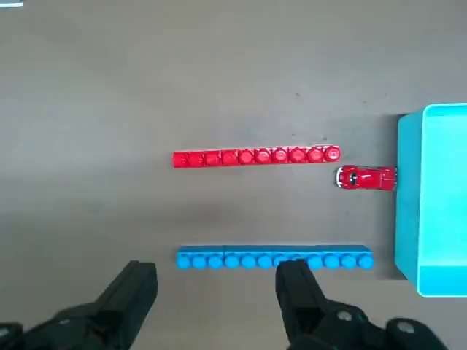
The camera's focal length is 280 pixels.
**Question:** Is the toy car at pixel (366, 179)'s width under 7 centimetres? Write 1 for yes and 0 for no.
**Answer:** 1

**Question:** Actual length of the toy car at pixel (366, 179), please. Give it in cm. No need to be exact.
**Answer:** 11 centimetres

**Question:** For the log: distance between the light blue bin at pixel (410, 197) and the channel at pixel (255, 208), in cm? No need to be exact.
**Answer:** 28 centimetres

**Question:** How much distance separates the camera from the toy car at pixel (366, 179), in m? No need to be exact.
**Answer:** 0.53 metres

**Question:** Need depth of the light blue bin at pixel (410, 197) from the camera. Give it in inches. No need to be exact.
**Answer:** 20 inches

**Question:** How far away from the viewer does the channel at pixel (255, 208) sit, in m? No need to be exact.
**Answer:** 0.58 metres

